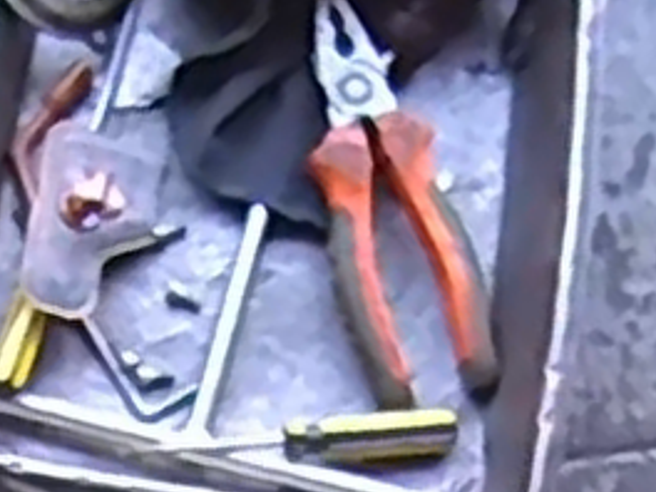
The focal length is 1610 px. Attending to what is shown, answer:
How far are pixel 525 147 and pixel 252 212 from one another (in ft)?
0.380

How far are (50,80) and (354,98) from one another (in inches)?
5.01

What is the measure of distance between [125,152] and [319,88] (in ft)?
0.273

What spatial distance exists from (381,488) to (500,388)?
0.061m

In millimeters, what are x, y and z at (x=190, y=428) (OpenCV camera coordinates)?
(-53, 70, 615)

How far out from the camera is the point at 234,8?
671 millimetres

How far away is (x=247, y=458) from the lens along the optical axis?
0.612m

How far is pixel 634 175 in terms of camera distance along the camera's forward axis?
0.688 meters

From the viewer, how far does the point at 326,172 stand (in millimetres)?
650

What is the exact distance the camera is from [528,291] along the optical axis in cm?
63.7

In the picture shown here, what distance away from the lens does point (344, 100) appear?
0.658m

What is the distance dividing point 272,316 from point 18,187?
11.6 cm

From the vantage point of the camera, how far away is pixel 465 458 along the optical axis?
2.078 ft

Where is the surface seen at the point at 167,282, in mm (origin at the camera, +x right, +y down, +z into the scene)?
(-64, 15, 646)

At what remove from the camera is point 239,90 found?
66.6 cm

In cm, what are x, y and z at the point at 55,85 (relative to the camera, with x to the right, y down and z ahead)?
(-11.3, -6.7, 66.1)

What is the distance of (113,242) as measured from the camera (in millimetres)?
628
